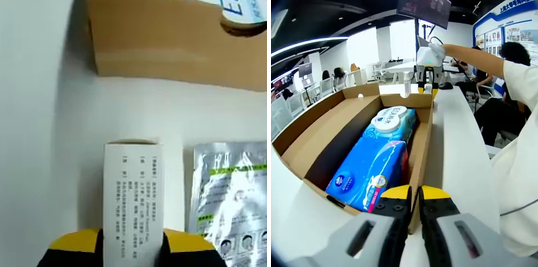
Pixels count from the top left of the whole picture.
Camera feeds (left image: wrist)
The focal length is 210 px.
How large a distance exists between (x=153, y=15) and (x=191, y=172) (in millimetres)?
117

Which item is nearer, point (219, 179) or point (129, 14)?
point (129, 14)

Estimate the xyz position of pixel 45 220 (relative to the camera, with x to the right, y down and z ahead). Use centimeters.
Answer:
(-6.8, 6.8, 14.5)

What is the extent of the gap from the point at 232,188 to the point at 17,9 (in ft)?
0.883

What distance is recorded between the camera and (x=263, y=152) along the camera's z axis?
16.7 cm

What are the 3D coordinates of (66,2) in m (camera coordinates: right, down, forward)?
(-0.065, -0.132, 0.175)

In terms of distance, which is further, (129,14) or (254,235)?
(254,235)

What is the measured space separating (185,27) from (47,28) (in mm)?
137

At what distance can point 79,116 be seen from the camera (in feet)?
0.523

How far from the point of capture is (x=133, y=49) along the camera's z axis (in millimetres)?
119

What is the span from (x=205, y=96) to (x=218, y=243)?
126 mm

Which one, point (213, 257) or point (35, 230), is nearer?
point (213, 257)

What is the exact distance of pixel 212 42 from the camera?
0.105m

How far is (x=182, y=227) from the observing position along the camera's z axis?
15.4 cm

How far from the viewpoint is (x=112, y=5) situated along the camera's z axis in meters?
0.082

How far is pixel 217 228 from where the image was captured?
0.152 m

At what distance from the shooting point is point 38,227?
0.144 meters
